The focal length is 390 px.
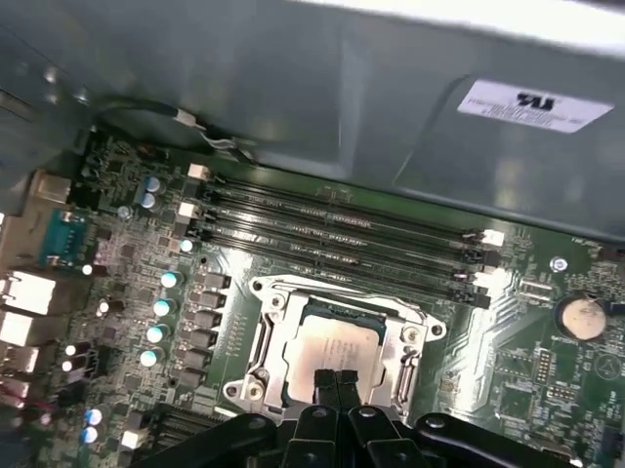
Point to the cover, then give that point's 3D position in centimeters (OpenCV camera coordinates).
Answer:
(410, 343), at (4.9, 5.1, 18.9)

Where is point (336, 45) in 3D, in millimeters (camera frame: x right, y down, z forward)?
(6, -45, 89)

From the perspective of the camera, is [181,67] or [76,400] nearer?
[181,67]

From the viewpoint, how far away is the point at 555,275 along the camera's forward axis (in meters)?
0.192

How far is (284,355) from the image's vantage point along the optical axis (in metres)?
0.193

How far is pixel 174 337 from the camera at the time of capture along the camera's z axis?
203 mm

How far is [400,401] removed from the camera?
0.613 ft

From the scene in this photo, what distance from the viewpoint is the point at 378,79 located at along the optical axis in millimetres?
99

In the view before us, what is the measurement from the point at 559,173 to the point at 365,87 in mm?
74

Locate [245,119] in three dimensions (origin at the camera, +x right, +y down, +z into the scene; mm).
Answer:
(-26, -49, 159)

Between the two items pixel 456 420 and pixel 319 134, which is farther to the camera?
pixel 319 134

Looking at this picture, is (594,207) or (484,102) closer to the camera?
(484,102)

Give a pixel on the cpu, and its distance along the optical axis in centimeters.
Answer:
(329, 349), 18.9 centimeters

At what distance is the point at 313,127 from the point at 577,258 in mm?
150

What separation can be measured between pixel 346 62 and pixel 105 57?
0.276ft

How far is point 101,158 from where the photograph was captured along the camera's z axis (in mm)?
215

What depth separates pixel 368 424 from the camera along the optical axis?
108 mm

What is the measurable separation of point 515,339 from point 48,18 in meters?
0.225

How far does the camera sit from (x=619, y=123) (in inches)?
3.52
